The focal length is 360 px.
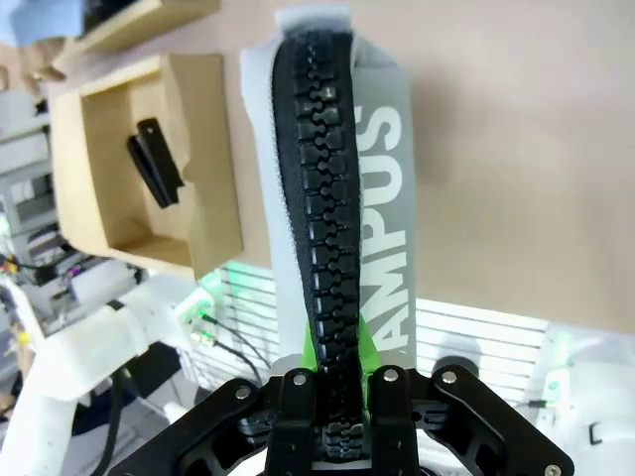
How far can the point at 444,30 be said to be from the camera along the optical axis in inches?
9.85

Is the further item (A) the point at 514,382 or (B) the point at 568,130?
(A) the point at 514,382

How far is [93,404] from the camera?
6.974ft

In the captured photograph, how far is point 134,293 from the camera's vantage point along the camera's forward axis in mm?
642

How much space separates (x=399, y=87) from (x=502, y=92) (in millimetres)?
186

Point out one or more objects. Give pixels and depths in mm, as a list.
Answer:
- pencil case [381, 169]: 132 mm

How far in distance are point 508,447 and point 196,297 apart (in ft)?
2.278

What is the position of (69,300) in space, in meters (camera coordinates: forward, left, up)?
(1.956, 1.618, -0.364)

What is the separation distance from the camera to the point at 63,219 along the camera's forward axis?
1.700 ft

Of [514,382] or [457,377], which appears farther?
[514,382]

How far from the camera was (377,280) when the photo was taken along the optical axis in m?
0.139

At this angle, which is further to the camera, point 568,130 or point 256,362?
point 256,362

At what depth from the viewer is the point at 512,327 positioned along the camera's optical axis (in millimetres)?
465

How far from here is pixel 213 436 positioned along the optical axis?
88 mm

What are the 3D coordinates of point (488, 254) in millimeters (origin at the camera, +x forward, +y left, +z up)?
(309, -159, -8)

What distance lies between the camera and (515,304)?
31.3 cm

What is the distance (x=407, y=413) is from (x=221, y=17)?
407mm

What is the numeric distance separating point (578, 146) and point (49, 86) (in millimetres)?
866
